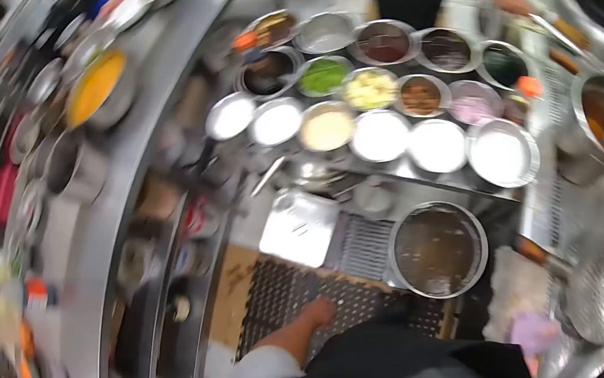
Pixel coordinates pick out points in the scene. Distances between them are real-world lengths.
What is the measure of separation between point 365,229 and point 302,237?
1.303 feet

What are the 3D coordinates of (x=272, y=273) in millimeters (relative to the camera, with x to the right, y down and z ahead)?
(-138, 369, 1334)

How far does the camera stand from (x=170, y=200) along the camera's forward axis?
3.195 ft

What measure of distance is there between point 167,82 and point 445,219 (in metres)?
0.905

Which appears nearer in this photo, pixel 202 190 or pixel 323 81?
pixel 323 81

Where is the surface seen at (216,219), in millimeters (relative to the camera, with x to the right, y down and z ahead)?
(-351, 120, 1221)

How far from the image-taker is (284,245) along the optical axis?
1060 mm

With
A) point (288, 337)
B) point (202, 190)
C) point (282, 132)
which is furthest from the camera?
point (202, 190)

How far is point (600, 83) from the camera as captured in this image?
0.384 m

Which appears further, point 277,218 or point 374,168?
point 277,218

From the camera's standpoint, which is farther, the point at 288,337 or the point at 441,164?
the point at 441,164

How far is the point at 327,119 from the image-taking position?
679 mm

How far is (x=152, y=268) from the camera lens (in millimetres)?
938

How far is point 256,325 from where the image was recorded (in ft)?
4.251

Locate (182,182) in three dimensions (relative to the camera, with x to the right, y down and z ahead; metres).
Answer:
(-0.408, -0.025, 0.996)

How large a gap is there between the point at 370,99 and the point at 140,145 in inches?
22.82

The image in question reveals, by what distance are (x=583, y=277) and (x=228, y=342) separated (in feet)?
4.617

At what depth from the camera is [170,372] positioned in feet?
4.000

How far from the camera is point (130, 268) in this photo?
3.065 feet

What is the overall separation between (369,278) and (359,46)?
93.2 centimetres

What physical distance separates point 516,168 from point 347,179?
551 millimetres

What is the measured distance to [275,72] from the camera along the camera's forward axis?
0.706 m

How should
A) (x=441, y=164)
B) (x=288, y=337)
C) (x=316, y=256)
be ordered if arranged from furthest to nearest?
(x=316, y=256) > (x=441, y=164) > (x=288, y=337)
